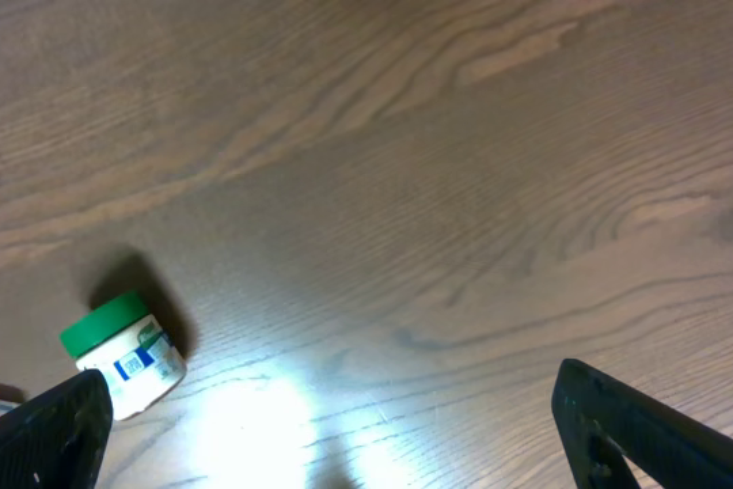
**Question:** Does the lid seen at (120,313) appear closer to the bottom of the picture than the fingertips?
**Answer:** No

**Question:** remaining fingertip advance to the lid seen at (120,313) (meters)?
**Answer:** About 0.214 m

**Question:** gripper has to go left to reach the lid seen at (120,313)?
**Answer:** Yes

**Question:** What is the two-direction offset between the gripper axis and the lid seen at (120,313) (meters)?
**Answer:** Left by 0.159 m, down by 0.120 m

